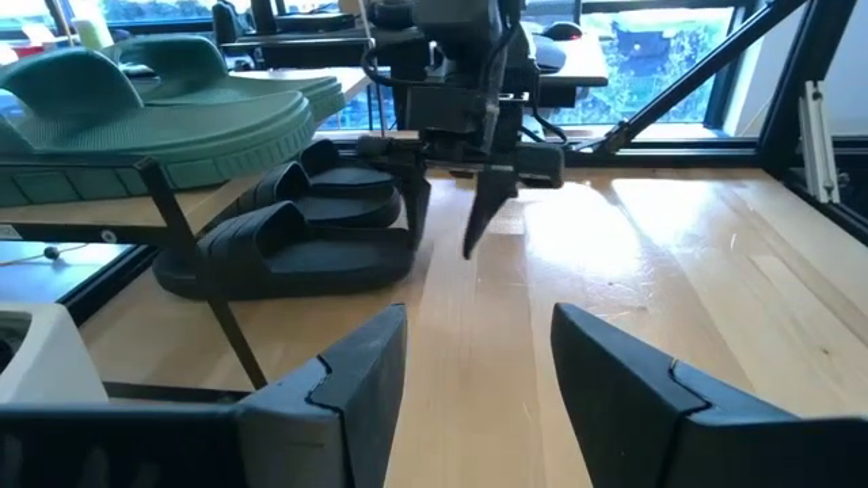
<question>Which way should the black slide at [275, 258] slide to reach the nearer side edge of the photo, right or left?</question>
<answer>Left.</answer>
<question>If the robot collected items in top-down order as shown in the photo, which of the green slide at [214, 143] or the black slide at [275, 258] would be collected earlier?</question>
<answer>The green slide.</answer>
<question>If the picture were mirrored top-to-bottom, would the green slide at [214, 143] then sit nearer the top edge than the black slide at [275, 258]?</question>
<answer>No.</answer>
